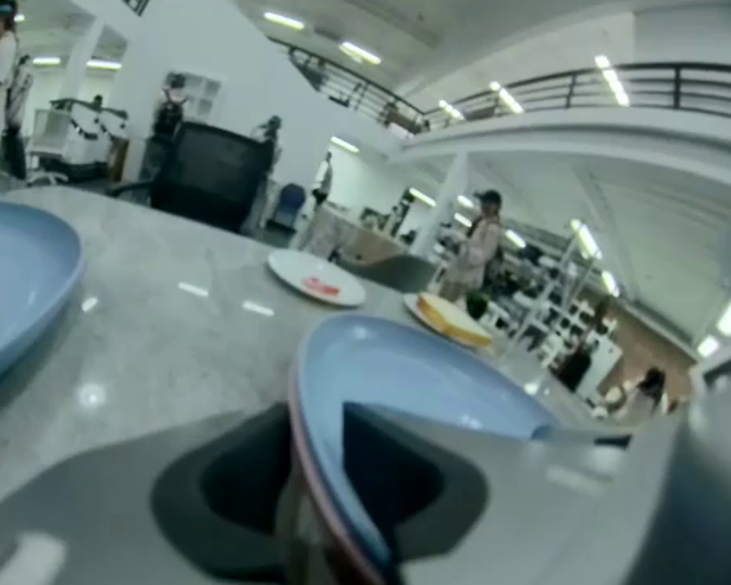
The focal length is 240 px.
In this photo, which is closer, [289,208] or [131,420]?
[131,420]

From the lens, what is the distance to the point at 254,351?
16.3 centimetres

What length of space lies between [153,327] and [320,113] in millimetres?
4269

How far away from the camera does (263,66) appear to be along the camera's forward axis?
8.204ft

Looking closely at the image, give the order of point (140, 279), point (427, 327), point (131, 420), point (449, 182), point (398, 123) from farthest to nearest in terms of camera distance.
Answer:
point (398, 123) > point (449, 182) > point (427, 327) > point (140, 279) > point (131, 420)

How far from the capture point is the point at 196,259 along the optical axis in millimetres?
230

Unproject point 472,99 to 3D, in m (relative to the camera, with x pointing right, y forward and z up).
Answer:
(2.103, 3.628, 3.451)

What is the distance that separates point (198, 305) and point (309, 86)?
4297 mm

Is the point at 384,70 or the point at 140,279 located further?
the point at 384,70

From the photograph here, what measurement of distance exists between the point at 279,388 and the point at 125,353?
101 millimetres

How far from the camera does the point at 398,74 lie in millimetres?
6083

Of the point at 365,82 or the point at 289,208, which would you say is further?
the point at 365,82

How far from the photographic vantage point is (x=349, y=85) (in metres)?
4.594

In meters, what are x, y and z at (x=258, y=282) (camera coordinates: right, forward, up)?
(-0.122, 0.257, 0.011)

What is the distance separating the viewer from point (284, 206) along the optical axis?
352.9 centimetres

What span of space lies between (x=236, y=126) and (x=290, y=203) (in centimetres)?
145.5

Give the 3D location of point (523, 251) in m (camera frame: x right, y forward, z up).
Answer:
(1.643, 2.341, 0.412)

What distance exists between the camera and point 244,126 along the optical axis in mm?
2803

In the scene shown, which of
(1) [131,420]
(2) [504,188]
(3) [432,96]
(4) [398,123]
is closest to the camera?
(1) [131,420]

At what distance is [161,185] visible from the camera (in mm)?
750

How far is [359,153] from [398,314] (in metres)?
6.469

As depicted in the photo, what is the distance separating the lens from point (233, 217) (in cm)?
93.3

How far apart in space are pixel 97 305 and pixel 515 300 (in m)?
2.738
